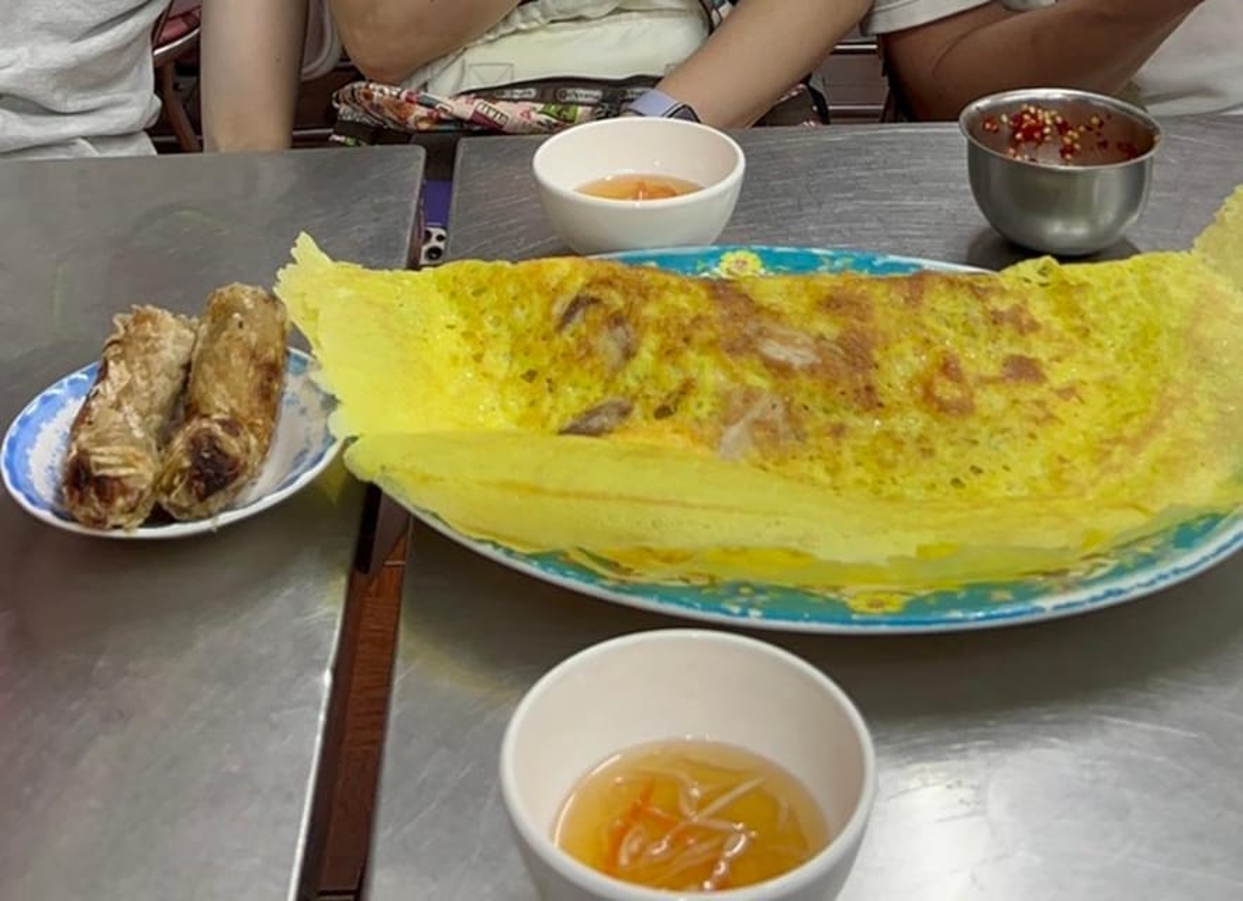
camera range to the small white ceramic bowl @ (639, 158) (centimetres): 103.4
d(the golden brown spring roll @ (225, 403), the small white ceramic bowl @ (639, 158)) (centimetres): 29.5
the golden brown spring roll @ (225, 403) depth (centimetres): 82.6
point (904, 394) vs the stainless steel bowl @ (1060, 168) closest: point (904, 394)
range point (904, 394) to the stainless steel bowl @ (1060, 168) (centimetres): 19.4
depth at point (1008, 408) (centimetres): 84.2
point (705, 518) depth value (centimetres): 76.6
